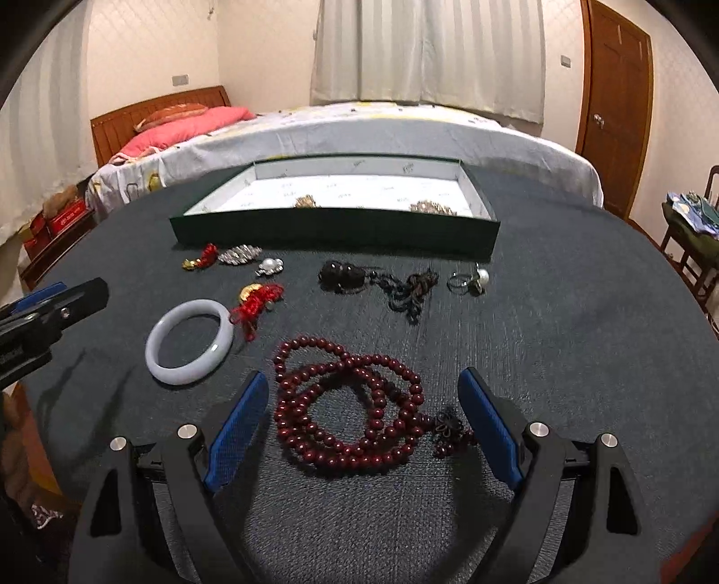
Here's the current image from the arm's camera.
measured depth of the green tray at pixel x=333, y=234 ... 226 millimeters.
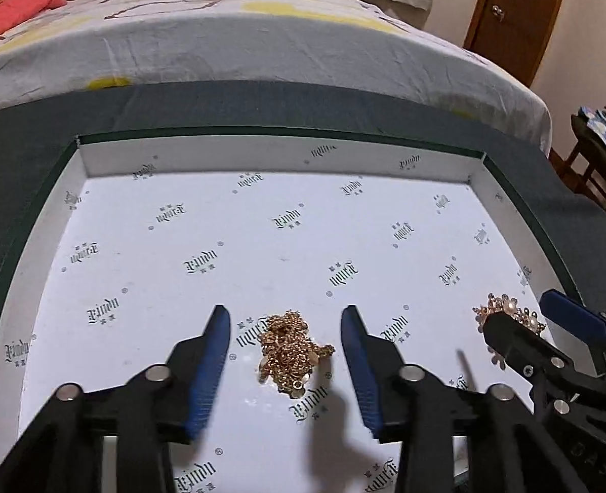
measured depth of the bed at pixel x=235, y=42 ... 352 millimeters.
